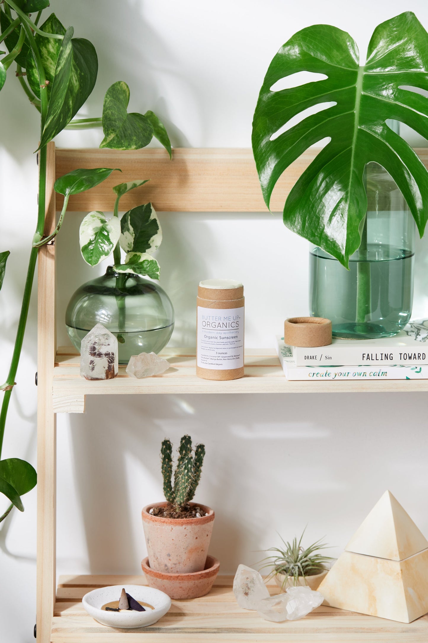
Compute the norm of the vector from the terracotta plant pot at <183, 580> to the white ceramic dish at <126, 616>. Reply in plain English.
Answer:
The terracotta plant pot at <183, 580> and the white ceramic dish at <126, 616> are 8.6 centimeters apart.
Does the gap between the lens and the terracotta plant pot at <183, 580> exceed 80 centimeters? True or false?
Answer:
True.
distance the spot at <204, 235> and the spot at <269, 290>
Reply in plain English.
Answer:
The distance of the spot at <204, 235> from the spot at <269, 290> is about 10.0 centimeters.
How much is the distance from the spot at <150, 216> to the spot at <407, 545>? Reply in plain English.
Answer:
The 3D distance between the spot at <150, 216> and the spot at <407, 545> comes to 45.1 centimeters.
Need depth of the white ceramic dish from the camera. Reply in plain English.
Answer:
The photo places the white ceramic dish at a depth of 96.4 centimeters.
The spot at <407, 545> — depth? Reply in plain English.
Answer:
Looking through the camera, the spot at <407, 545> is about 101.3 centimeters away.
